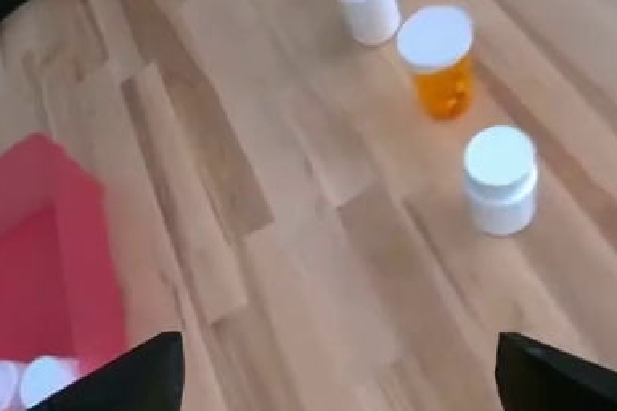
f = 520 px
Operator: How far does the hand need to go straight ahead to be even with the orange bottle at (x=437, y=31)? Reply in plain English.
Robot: Estimated 25.2 cm.
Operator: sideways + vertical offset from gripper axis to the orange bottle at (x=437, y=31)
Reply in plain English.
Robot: Translate 7.4 cm to the right and 7.6 cm up.
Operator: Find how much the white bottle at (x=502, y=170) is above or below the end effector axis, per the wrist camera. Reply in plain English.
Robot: Shift 0.5 cm up to line up.
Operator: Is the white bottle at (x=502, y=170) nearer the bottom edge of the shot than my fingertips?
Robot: No.
